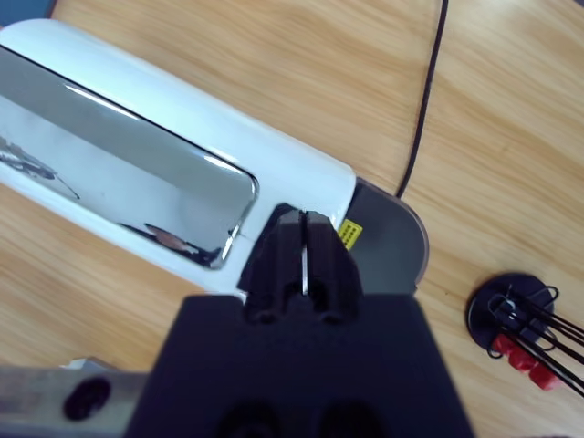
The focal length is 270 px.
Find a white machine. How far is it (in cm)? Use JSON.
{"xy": [132, 154], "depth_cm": 12.1}
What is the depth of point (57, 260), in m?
0.362
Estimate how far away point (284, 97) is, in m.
0.318
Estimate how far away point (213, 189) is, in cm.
12.2
